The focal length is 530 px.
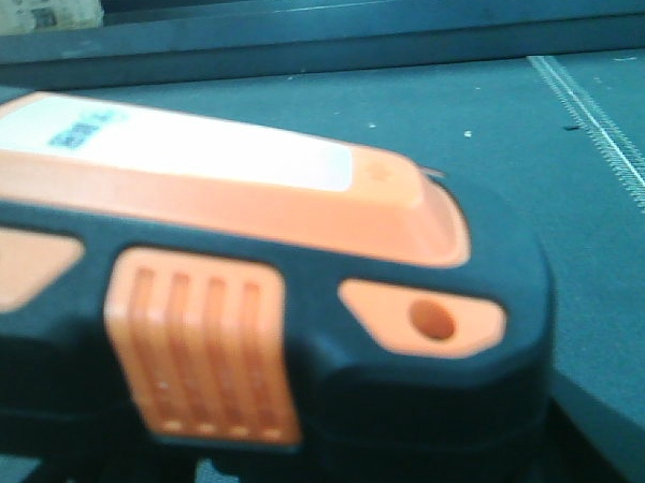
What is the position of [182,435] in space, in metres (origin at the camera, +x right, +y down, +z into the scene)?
(-0.018, 0.024, 0.068)

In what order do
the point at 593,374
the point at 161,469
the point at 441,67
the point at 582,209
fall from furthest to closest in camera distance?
the point at 441,67
the point at 582,209
the point at 593,374
the point at 161,469

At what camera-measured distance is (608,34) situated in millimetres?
631

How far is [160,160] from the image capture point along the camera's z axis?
0.242 feet

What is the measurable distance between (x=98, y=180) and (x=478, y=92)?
571 millimetres

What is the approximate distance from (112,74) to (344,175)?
0.755m

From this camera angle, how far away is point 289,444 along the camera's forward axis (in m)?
0.067

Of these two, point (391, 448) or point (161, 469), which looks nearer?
point (391, 448)

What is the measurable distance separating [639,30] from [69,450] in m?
0.744

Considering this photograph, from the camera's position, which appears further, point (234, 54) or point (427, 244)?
point (234, 54)

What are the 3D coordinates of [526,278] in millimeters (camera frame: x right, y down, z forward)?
(26, 5, 67)

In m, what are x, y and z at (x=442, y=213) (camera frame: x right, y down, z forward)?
(0.017, -0.004, 0.076)

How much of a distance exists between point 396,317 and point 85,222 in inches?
1.55

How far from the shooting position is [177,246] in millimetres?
64

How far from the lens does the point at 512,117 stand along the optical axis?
1.694ft

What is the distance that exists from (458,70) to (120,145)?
2.075ft

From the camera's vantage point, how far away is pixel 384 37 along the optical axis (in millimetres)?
663

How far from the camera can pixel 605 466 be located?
0.066 meters

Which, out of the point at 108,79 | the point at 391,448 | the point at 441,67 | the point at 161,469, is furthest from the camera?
the point at 108,79

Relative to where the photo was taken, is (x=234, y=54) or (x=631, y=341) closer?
(x=631, y=341)

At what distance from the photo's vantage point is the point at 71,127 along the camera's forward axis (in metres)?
0.081

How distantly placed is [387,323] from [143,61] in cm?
75.0

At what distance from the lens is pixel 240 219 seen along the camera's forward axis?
67 millimetres
